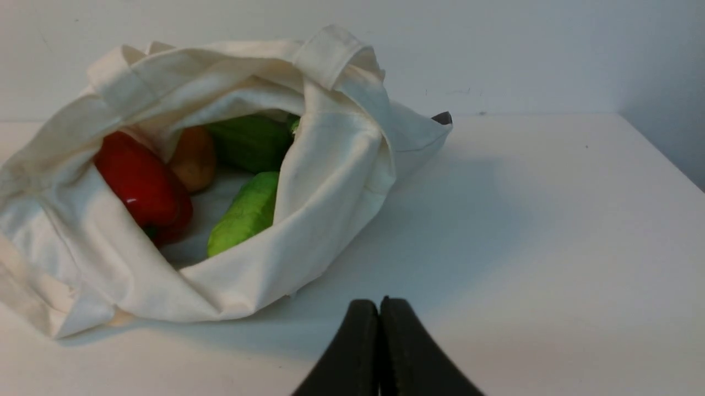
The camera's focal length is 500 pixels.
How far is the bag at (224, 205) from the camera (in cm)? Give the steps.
True size ~ 15.6 cm
Endpoints: (207, 45), (237, 317)
Size in the image = sqrt((237 - 207)**2 + (317 - 45)**2) = 274 px
Depth = focal length * true size / size in the image = 500 * 15.6 / 274 = 28.5 cm
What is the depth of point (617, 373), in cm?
27.8
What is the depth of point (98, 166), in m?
0.328
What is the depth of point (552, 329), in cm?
30.7
